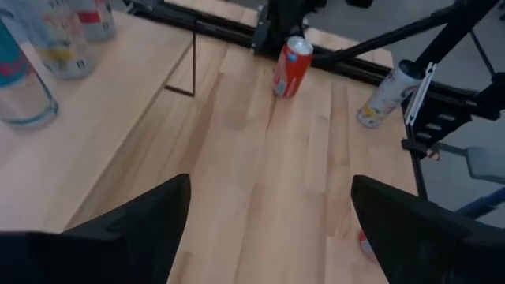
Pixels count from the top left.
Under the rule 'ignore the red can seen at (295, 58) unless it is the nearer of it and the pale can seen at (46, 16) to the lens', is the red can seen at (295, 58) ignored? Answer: yes
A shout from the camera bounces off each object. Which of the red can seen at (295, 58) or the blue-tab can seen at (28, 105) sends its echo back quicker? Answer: the blue-tab can
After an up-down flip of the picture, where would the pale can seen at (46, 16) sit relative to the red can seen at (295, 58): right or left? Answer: left
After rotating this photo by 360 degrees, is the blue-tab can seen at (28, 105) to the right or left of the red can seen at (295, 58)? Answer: left
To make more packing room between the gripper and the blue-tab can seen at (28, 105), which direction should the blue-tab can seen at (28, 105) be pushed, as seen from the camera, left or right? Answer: left
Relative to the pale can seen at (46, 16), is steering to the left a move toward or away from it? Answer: toward
